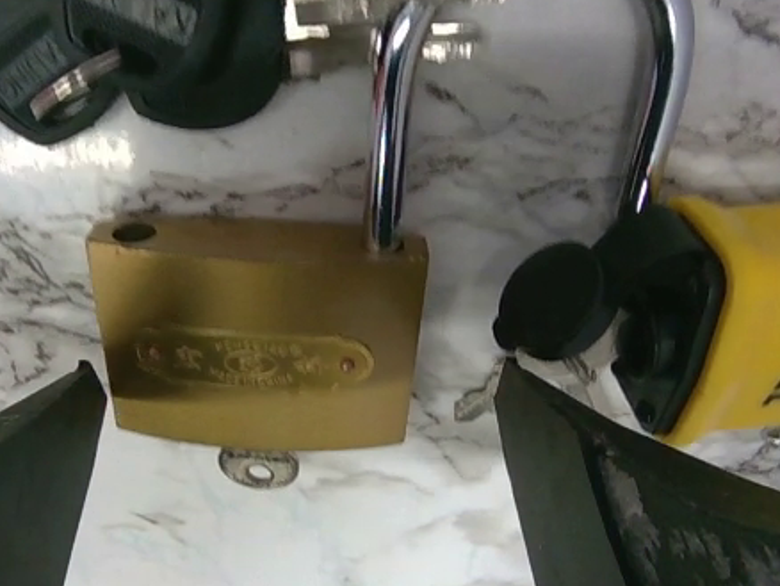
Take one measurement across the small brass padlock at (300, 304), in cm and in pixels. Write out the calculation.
True span ≈ 6.7 cm
Edge pixels: (103, 341), (424, 282)
Span in pixels = sqrt((424 - 103)^2 + (341 - 282)^2) = 326 px
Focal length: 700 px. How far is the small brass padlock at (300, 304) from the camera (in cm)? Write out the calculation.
Depth = focal length * true span / span in pixels = 700 * 6.7 / 326 = 14.4 cm
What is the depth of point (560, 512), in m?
0.109
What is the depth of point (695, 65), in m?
0.123
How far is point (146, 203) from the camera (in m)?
0.144
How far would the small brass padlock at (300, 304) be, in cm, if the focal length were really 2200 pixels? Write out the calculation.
Depth = focal length * true span / span in pixels = 2200 * 6.7 / 326 = 45.2 cm
